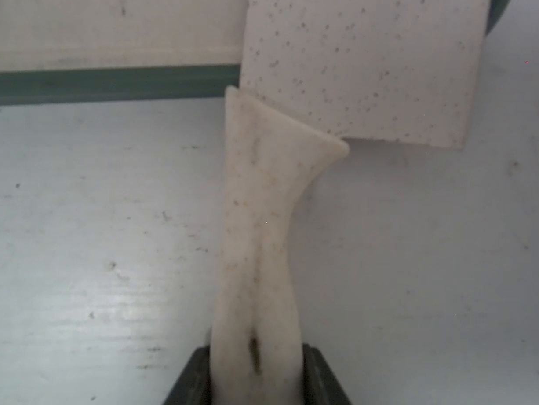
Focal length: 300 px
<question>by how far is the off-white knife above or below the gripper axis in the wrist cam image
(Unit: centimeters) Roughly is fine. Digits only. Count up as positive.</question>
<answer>9</answer>
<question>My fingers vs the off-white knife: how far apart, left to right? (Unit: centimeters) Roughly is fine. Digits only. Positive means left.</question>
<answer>-3</answer>
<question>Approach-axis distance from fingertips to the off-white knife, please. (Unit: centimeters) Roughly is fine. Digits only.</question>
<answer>3</answer>
